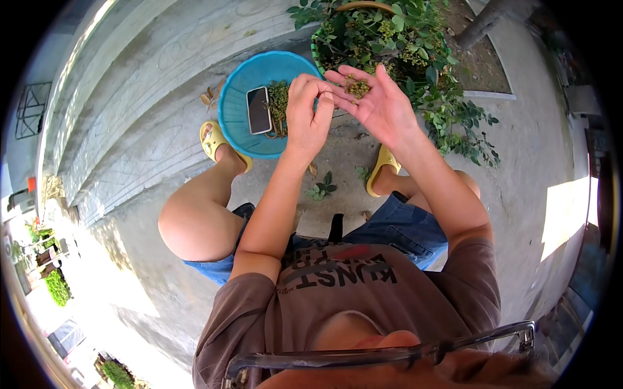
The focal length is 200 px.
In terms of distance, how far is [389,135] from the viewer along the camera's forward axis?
25.8cm

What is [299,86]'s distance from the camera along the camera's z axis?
238mm

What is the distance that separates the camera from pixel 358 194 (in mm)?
841

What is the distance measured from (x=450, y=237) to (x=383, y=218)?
190 millimetres

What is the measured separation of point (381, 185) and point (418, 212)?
35.4 cm

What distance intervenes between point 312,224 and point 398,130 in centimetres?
68.5

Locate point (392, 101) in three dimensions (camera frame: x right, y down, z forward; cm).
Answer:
(11.4, -13.6, 22.6)

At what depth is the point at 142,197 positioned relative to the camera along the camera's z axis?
38.75 inches

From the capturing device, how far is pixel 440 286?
0.217 meters

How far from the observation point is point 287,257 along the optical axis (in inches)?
16.09

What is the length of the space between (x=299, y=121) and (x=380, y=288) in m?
0.254

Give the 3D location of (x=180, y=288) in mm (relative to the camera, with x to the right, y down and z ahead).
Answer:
(-921, 625, 1140)

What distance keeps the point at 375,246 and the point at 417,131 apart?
0.752ft

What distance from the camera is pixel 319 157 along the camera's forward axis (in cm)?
83.0

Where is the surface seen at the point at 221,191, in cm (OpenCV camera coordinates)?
(-20.2, -2.7, 44.4)

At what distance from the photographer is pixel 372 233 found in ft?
1.543

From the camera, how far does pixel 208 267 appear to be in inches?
13.18

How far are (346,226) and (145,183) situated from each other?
1.031 meters
